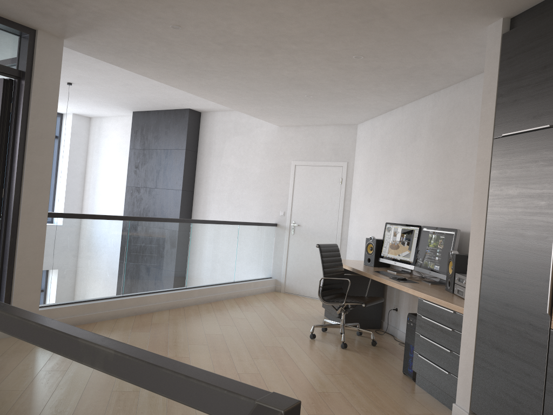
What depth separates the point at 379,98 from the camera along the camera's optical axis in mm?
5528

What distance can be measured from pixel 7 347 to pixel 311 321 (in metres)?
4.92

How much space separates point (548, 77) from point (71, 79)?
21.6 feet

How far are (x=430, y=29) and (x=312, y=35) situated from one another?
89cm

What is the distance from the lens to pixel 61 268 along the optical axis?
15.3 feet

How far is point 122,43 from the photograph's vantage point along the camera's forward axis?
4.38m

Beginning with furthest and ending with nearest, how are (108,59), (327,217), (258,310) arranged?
(327,217)
(258,310)
(108,59)

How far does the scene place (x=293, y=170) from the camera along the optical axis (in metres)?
7.73

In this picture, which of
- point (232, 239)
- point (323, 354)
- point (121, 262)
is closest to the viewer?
point (323, 354)

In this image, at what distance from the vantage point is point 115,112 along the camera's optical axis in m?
9.66

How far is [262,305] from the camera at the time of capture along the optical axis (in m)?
6.57

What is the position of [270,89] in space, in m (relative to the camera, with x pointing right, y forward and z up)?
(-0.07, 5.56, 1.37)

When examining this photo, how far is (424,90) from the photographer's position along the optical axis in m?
5.03

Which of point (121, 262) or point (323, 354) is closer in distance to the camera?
point (323, 354)

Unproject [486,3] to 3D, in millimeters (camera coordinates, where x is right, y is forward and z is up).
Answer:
(1304, 2977, 1267)

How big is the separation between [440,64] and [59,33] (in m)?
3.37

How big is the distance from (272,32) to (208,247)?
3430 millimetres

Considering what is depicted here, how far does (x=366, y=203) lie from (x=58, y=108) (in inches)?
269

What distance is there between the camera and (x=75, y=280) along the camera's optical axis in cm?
480

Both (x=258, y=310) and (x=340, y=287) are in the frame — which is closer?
(x=340, y=287)

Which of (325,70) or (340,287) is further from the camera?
(340,287)

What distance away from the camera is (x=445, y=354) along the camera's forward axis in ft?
11.3

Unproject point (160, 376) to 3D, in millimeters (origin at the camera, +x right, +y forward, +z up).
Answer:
(-207, 857, -303)
